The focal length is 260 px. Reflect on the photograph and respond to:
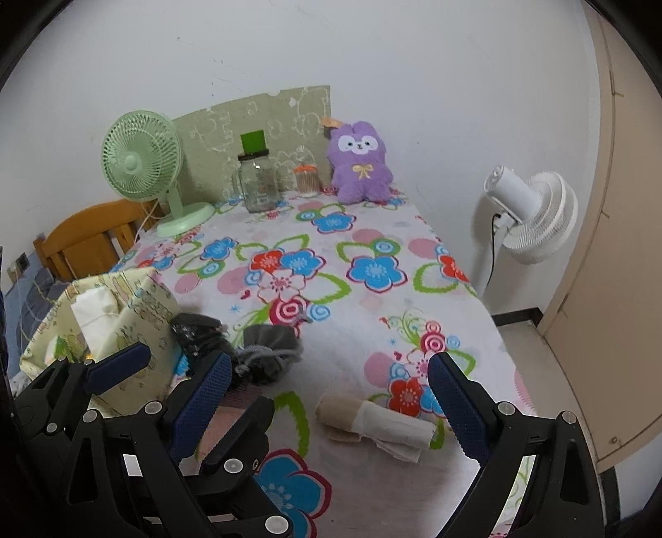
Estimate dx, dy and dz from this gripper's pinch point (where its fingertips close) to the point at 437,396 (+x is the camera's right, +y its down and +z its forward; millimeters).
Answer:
(47, 13, -32)

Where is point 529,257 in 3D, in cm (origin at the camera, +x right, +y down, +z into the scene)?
(52.0, -6.7, 50.6)

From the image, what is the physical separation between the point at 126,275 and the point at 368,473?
30.7 cm

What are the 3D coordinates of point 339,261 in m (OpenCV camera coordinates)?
(0.015, -0.032, 0.369)

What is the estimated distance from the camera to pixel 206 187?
25.36 inches

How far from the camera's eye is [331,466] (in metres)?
0.158

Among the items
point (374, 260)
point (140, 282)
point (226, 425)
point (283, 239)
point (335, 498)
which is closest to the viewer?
point (335, 498)

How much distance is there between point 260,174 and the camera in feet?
1.653

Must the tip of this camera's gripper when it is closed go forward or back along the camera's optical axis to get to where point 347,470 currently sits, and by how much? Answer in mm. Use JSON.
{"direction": "forward", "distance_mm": 25}

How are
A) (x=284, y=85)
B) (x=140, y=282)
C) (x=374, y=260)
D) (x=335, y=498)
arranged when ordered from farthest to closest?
(x=284, y=85)
(x=374, y=260)
(x=140, y=282)
(x=335, y=498)

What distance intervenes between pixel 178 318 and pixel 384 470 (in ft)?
0.793

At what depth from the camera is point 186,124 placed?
51.8 centimetres

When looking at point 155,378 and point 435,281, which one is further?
point 435,281

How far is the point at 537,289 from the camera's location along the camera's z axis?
0.935m

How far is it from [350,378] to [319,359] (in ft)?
0.121

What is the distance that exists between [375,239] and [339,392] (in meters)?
0.270

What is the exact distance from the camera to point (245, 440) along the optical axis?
8.7 centimetres

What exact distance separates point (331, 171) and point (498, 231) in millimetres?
490

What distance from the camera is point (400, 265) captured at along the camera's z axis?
350mm

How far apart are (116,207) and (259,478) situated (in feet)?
2.916

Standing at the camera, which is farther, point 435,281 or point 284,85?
point 284,85

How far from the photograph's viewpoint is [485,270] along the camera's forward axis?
0.850 m

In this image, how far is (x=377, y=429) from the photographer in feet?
0.539

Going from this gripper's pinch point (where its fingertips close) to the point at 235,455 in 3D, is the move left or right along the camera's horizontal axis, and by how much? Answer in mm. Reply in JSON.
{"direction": "left", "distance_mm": 37}

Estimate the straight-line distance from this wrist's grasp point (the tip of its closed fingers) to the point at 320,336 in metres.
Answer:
0.136

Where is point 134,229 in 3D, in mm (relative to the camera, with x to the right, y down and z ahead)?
(-672, -189, 679)

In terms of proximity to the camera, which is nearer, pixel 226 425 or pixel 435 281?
pixel 226 425
